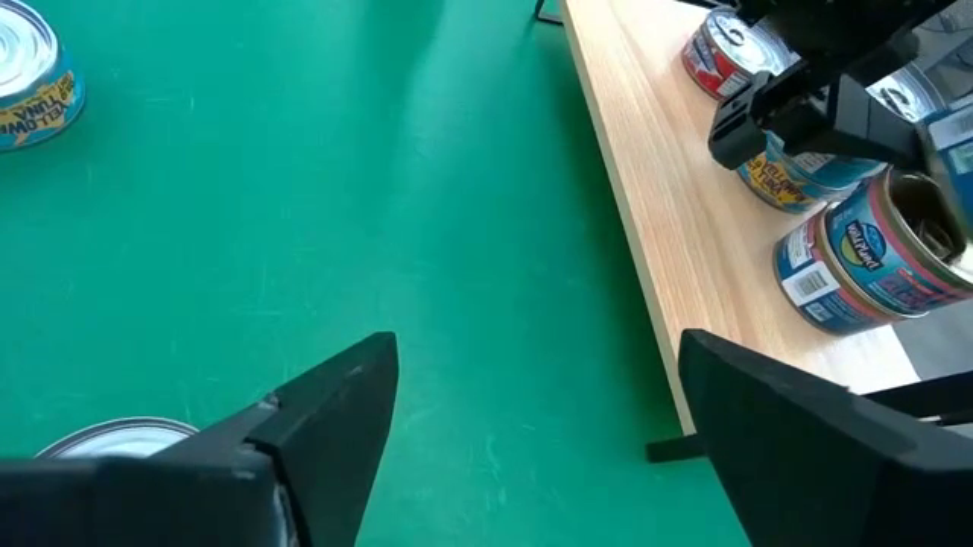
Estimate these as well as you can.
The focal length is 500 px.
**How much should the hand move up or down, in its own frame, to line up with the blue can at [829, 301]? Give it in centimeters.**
Down by 7 centimeters

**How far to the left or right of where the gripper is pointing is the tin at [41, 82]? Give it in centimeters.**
Left by 24 centimeters

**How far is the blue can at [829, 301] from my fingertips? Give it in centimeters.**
About 28 centimeters

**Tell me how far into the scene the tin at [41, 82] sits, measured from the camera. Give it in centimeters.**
About 25 centimeters

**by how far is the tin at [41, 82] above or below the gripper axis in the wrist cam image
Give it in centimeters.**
Up by 6 centimeters

